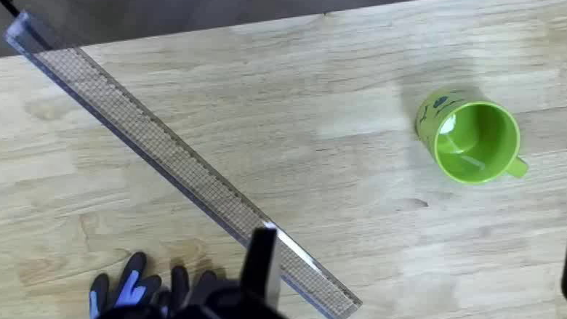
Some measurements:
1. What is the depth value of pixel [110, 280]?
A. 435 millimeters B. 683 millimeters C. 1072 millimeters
B. 683 millimeters
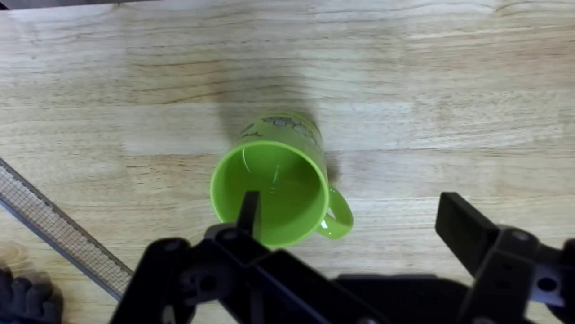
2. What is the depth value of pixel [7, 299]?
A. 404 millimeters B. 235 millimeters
A. 404 millimeters
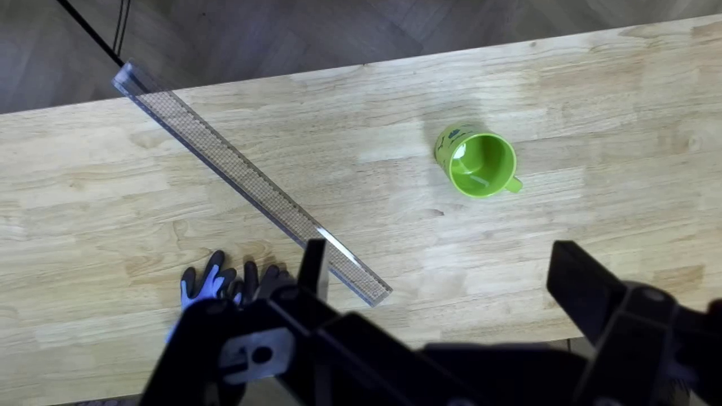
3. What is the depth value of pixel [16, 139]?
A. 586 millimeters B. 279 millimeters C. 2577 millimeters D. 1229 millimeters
A. 586 millimeters
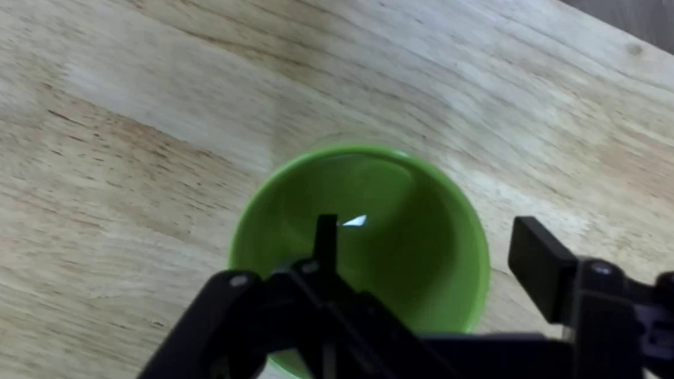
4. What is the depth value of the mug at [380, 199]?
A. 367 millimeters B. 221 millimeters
B. 221 millimeters
